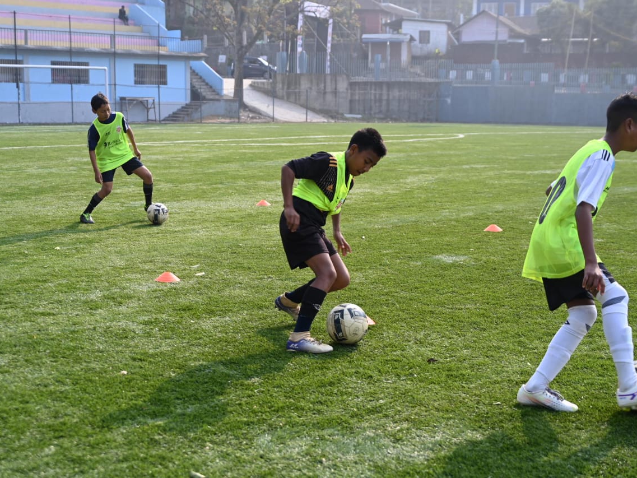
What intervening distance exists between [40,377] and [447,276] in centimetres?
359

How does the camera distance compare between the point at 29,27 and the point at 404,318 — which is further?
the point at 29,27

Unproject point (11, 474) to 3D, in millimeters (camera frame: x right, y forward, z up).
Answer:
(-1241, 2908, -953)

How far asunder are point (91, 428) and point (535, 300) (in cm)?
360

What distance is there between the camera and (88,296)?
5527 mm

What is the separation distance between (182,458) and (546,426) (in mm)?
1736

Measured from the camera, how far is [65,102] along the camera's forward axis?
112 feet

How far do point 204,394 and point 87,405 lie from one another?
589mm

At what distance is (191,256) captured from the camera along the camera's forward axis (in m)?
6.94

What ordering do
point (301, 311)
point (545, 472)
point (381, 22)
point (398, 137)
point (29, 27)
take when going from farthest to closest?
point (381, 22), point (29, 27), point (398, 137), point (301, 311), point (545, 472)

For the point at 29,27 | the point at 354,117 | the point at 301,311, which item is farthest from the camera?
the point at 354,117

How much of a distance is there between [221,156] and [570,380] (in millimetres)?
13944

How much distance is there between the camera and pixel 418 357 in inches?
172

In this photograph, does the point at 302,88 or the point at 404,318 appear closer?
the point at 404,318

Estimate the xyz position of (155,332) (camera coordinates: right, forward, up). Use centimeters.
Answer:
(-107, 472, -61)

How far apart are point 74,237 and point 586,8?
57.4 meters

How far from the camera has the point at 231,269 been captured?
6511 millimetres

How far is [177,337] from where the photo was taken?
4.66m

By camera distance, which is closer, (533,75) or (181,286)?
(181,286)

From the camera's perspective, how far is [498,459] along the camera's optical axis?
3.18 metres

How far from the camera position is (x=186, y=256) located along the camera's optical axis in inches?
273

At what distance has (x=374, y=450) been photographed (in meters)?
3.23

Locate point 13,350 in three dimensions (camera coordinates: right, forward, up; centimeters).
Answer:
(-183, 431, -67)
